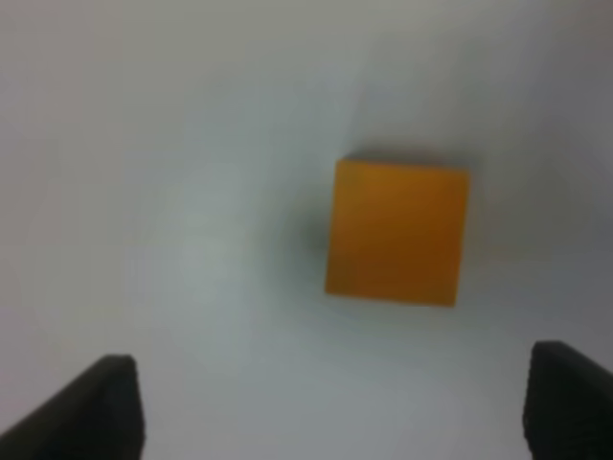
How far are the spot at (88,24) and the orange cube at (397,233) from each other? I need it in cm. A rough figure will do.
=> About 13 centimeters
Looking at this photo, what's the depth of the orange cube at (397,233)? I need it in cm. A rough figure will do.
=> About 17 centimeters
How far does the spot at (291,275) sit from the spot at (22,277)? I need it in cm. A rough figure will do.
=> About 10 centimeters
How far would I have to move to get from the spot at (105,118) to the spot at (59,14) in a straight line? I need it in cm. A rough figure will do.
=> About 4 centimeters
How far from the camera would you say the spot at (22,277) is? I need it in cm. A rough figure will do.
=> About 22 centimeters
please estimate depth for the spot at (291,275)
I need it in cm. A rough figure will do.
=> About 21 centimeters
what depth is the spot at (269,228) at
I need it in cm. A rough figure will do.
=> About 21 centimeters
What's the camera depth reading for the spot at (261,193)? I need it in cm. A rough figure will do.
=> About 21 centimeters
